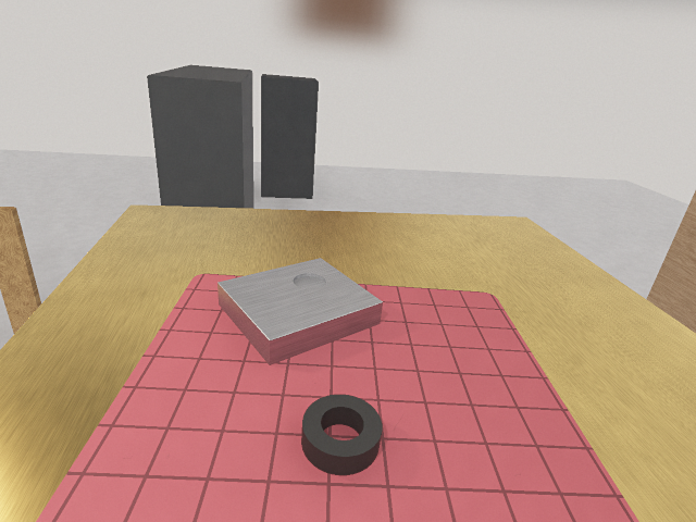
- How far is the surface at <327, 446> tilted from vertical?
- Around 89°
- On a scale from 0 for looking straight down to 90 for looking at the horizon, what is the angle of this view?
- Around 64°
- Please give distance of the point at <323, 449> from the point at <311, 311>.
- Around 15.9cm
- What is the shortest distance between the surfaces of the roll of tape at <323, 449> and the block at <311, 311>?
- Around 7.5cm
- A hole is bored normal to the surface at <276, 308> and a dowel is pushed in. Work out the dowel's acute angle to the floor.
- Around 90°
